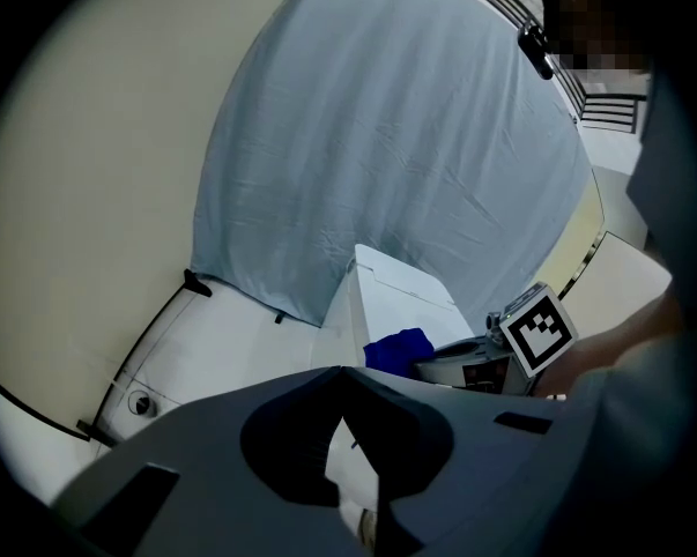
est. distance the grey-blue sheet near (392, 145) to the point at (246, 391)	69.0 cm
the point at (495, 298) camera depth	92.4 cm
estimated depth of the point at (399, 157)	51.6 cm
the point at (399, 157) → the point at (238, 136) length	58.1 cm
